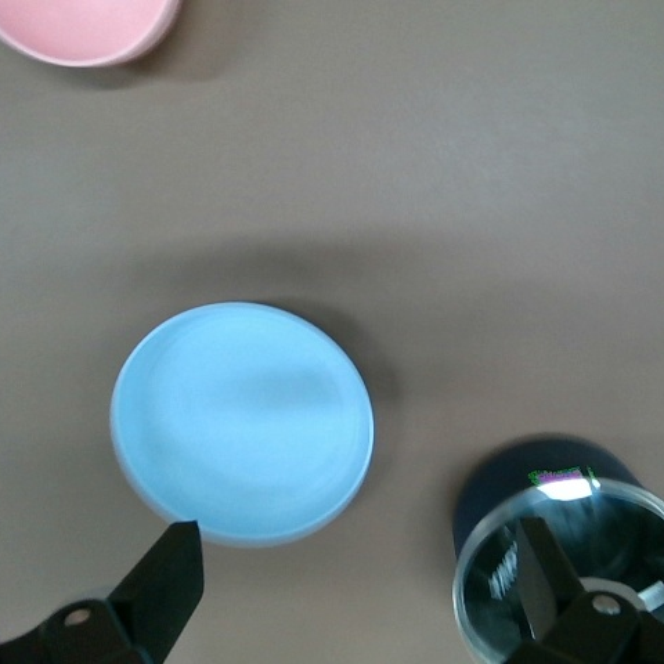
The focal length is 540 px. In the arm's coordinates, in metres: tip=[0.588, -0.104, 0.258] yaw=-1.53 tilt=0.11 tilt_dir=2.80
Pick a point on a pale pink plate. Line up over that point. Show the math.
Pale pink plate: pixel (69, 33)
Spot straight below the gripper: (391, 338)
Error right in the image ≈ -0.215 m
Error up in the image ≈ 0.219 m
Image right, in the arm's axes = (cos(yaw), sin(yaw)) = (cos(-1.53), sin(-1.53)) = (0.041, -0.999)
Image up, in the arm's axes = (-sin(yaw), cos(yaw)) = (0.999, 0.041)
Move = error right × image right + error up × image up = -0.215 × (0.041, -0.999) + 0.219 × (0.999, 0.041) = (0.210, 0.224) m
New position = tip + move = (0.588, -0.104) + (0.210, 0.224) = (0.798, 0.120) m
Distance to move = √(0.210² + 0.224²) = 0.307 m
Lined up to begin with (within 0.02 m)? 0.307 ≥ 0.02, so no
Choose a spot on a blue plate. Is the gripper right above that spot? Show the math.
Blue plate: pixel (242, 415)
Spot straight below the gripper: (391, 338)
Error right in the image ≈ -0.122 m
Error up in the image ≈ -0.063 m
Image right, in the arm's axes = (cos(yaw), sin(yaw)) = (cos(-1.53), sin(-1.53)) = (0.041, -0.999)
Image up, in the arm's axes = (-sin(yaw), cos(yaw)) = (0.999, 0.041)
Move = error right × image right + error up × image up = -0.122 × (0.041, -0.999) + (-0.063) × (0.999, 0.041) = (-0.068, 0.119) m
New position = tip + move = (0.588, -0.104) + (-0.068, 0.119) = (0.520, 0.015) m
Distance to move = √((-0.068)² + 0.119²) = 0.137 m
Lined up (within 0.02 m)? 0.137 ≥ 0.02, so no
